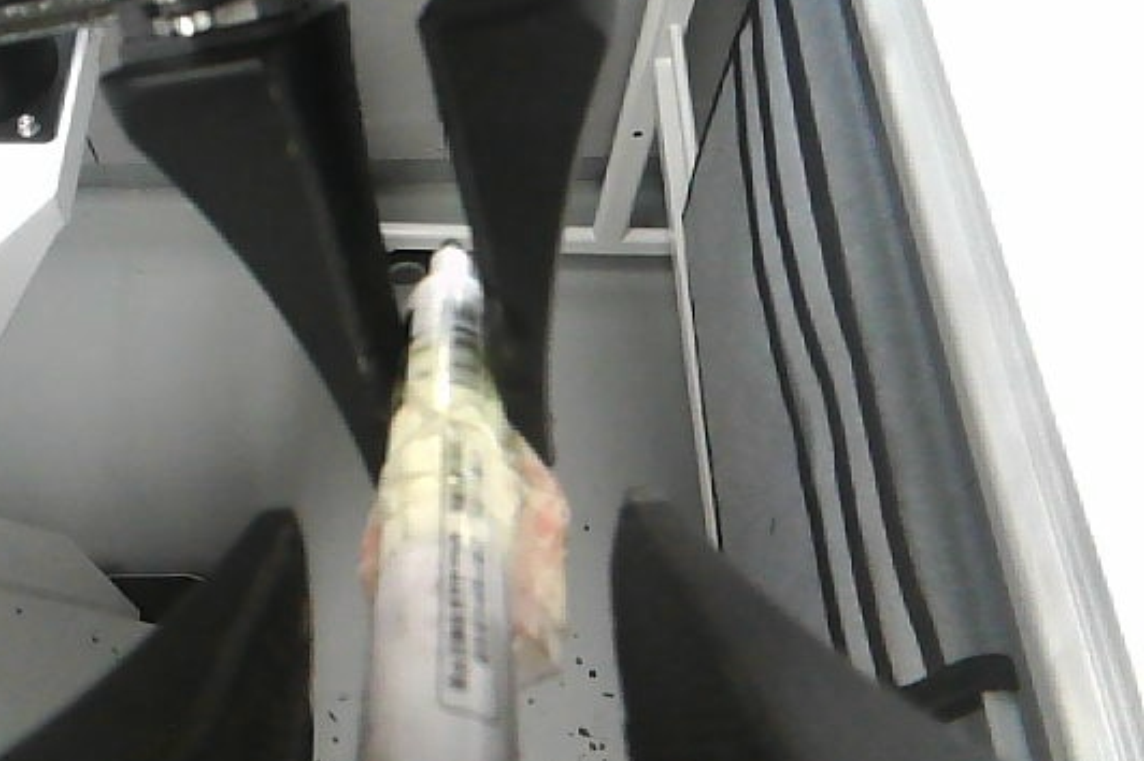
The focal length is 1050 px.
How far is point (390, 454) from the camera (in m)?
0.129
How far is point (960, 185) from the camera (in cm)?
32.3
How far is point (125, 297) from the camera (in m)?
1.260
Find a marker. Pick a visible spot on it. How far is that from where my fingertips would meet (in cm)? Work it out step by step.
Where the fingertips would meet: at (471, 575), depth: about 11.7 cm
Marker: at (456, 529), depth: about 10.7 cm
Ahead = object depth - fingertip depth = 10.7 - 11.7 = -1.0 cm
Right of the fingertips: about -0.1 cm
Down from the fingertips: about -0.7 cm
Distance = sqrt(ahead^2 + right^2 + down^2) = sqrt((-1.0)^2 + (-0.1)^2 + (-0.7)^2) = 1.2 cm
